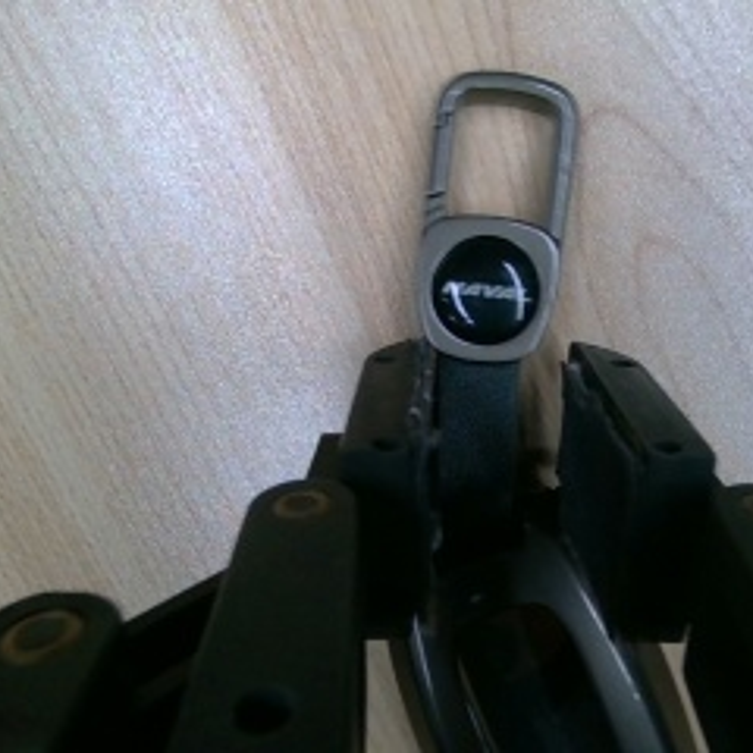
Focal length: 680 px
Question: How broad is the round black badge @ (484, 280) (m)?
Answer: 0.013m

